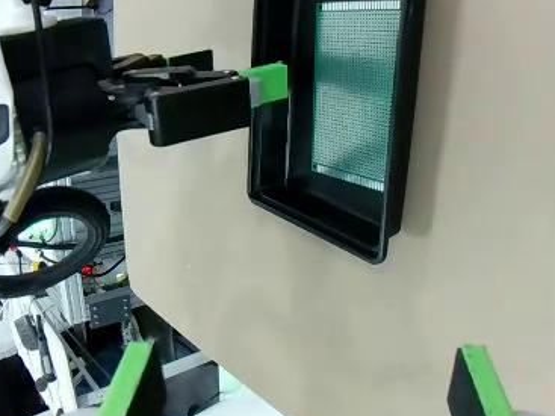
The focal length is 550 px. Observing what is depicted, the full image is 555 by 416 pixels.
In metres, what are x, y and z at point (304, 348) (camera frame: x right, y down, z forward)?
(0.022, 0.117, 0.438)

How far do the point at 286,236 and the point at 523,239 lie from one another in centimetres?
20.5

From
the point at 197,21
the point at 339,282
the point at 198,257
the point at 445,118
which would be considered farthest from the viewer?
the point at 198,257

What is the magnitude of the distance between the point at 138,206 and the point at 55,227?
1031mm

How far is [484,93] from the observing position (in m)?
0.273

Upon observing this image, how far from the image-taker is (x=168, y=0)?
20.46 inches

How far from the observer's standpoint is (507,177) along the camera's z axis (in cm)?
27.1

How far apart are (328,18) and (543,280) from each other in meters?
0.217

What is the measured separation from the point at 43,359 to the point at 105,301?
0.456 metres

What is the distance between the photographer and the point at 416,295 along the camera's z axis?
13.19 inches

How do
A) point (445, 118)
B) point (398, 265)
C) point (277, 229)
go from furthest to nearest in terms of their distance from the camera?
1. point (277, 229)
2. point (398, 265)
3. point (445, 118)

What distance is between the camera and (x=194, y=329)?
0.596 m

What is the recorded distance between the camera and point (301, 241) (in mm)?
418

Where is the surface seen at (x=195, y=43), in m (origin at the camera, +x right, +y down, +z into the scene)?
(-0.078, -0.155, 0.490)

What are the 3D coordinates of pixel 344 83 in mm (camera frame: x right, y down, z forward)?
(44, -82, 351)

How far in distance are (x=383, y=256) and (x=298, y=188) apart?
11.1cm

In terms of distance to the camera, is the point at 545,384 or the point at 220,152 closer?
the point at 545,384

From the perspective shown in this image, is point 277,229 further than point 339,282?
Yes

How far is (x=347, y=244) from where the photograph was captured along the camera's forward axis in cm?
33.5

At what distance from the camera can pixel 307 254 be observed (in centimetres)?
41.5

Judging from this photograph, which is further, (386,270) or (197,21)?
(197,21)

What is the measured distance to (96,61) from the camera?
0.276 m

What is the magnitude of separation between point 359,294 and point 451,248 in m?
0.089
